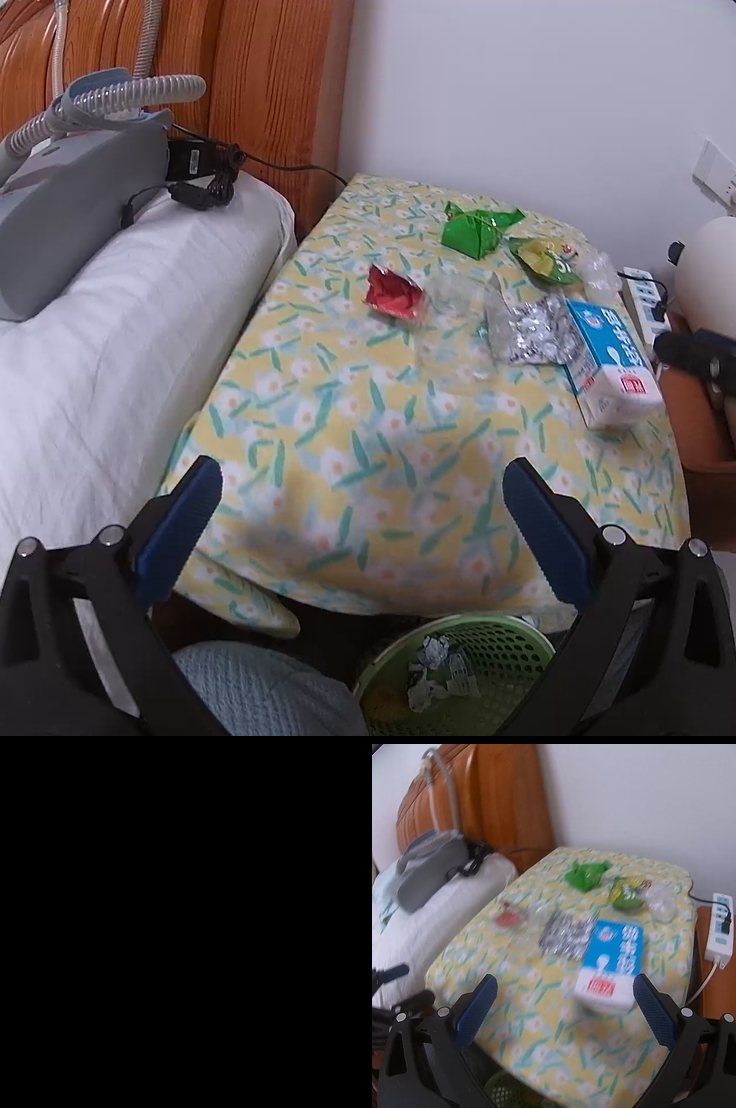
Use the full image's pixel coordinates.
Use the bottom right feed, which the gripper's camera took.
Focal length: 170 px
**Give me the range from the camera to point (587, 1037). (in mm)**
160 mm

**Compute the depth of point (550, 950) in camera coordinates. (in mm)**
250 mm

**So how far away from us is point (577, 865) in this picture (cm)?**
32.9 cm

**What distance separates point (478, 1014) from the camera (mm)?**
80 mm

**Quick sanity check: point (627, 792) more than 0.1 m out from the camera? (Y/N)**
Y

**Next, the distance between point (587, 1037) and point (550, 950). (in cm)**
13.3 cm

